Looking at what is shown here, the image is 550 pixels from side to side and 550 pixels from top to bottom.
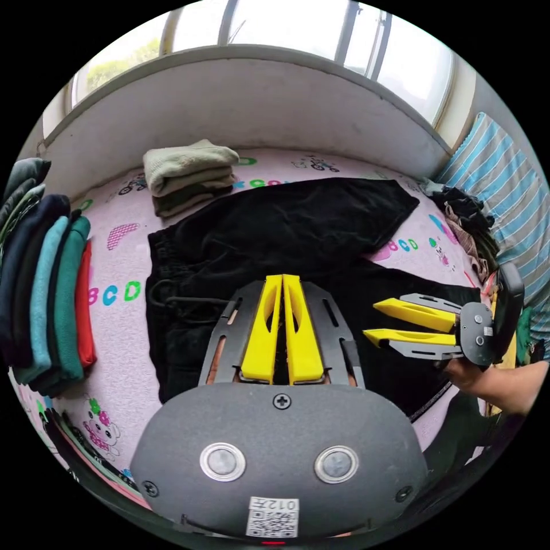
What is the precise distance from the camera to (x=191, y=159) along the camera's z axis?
0.824ft

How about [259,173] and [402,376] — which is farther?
[259,173]

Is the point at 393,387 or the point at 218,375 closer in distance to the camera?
the point at 218,375

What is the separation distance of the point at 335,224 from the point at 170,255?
338 mm

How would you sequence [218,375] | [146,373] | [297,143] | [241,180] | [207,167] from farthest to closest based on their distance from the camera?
1. [297,143]
2. [241,180]
3. [207,167]
4. [146,373]
5. [218,375]

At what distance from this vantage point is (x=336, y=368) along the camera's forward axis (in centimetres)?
6.1

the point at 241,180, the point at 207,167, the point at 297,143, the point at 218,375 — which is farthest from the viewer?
the point at 297,143

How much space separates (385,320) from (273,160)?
0.618 metres

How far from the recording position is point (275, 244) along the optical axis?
287mm

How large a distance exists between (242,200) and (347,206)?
0.279 meters

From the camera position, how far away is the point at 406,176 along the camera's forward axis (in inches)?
32.46

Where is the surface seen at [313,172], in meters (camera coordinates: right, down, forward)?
(0.127, -0.376, 0.495)

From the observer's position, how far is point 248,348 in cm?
7.1

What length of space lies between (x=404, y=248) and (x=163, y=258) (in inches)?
22.23

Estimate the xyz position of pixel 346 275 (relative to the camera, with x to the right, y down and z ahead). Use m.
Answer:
(0.123, -0.005, 0.274)

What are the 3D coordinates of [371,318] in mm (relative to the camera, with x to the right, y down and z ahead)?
(157, 67, 239)

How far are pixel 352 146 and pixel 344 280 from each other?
0.833 m

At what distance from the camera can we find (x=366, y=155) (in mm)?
679

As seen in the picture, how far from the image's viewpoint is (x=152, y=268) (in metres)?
0.224

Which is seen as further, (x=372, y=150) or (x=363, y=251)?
(x=372, y=150)

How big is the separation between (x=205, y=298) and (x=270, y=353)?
168mm

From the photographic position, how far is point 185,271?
22.8 cm

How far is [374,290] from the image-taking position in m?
0.266
